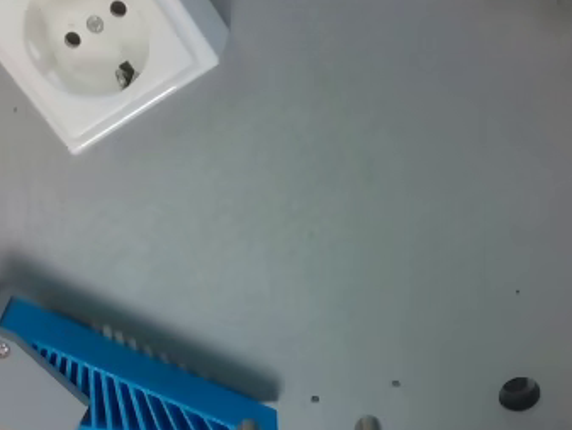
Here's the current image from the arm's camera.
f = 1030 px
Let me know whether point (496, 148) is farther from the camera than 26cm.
yep

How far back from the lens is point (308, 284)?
About 16.8in.

